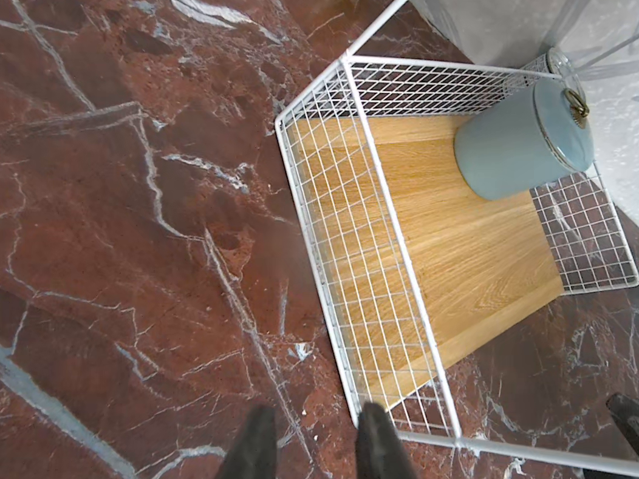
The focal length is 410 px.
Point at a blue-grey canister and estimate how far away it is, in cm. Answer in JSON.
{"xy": [524, 142], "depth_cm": 33.5}
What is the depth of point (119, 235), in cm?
21.4
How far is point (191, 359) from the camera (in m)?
0.217
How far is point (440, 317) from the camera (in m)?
0.314
